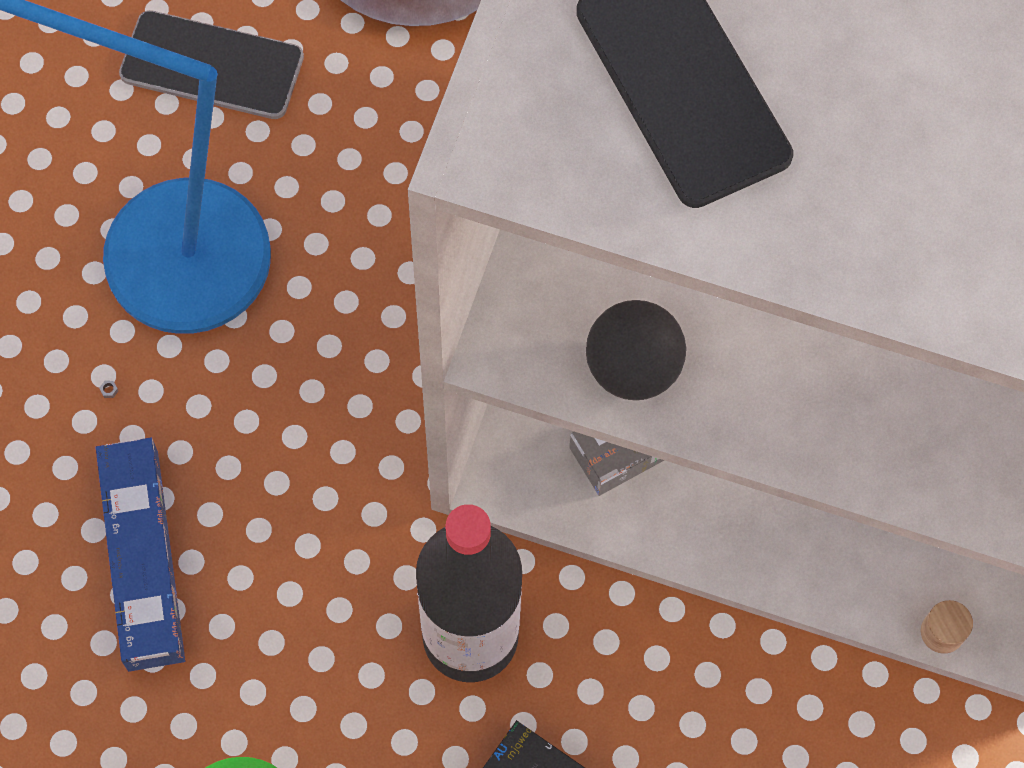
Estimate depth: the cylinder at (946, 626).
roughly 171 centimeters

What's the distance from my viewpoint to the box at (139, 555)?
roughly 173 centimeters

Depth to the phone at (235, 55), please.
roughly 192 centimeters

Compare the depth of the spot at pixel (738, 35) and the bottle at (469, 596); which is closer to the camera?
the spot at pixel (738, 35)

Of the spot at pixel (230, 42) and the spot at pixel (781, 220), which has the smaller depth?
the spot at pixel (781, 220)

